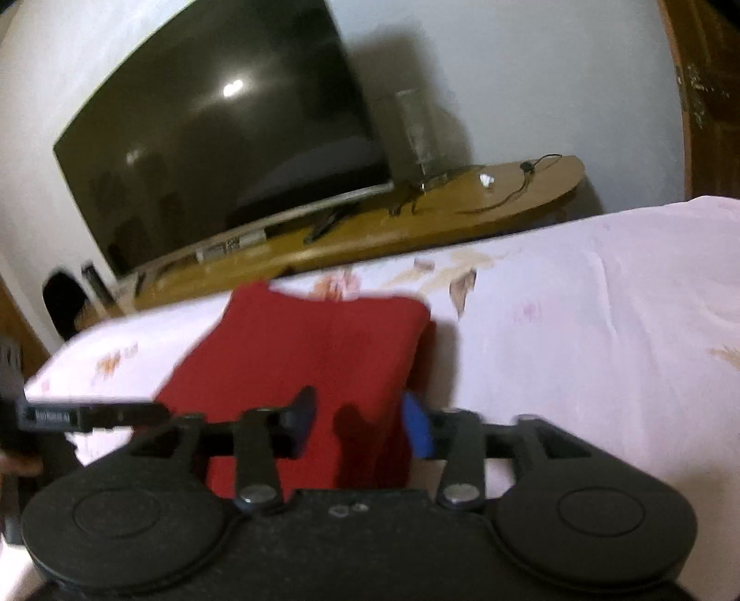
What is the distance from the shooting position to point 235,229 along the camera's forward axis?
37.40 inches

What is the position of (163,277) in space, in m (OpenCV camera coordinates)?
(-0.727, -0.142, 1.132)

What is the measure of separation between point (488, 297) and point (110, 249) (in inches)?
55.28

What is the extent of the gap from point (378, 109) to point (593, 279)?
0.743 metres

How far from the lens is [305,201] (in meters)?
0.859

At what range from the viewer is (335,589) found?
3.6 centimetres

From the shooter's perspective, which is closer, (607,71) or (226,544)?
(226,544)

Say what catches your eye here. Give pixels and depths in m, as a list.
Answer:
- large dark television (222, 134): 0.770 m

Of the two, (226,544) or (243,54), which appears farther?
(243,54)

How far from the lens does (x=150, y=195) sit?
0.923 m

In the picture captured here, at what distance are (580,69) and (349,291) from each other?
1.002 m

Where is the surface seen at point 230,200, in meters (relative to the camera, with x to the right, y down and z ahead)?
(-0.367, -0.327, 0.895)

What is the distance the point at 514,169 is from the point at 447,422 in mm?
915

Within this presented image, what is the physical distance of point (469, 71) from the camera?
77.1 centimetres

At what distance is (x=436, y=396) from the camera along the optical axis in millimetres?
224

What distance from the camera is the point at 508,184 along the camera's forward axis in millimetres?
743

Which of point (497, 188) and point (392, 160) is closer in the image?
point (497, 188)

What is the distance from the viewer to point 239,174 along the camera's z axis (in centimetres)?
83.8
